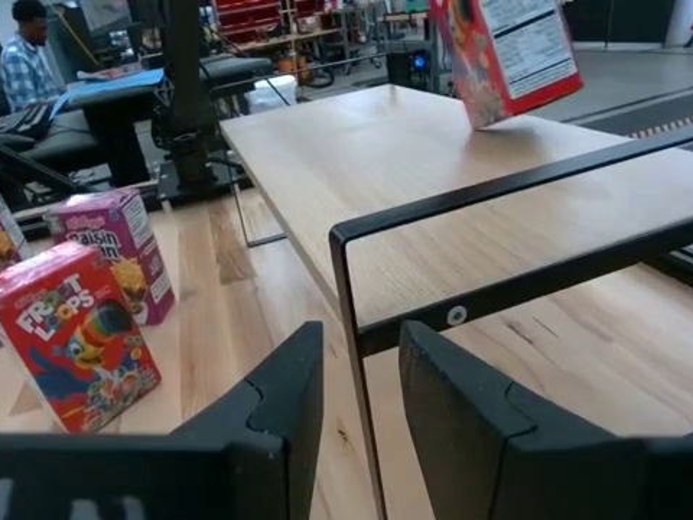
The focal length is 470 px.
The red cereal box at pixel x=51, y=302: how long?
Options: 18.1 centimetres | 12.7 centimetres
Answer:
12.7 centimetres
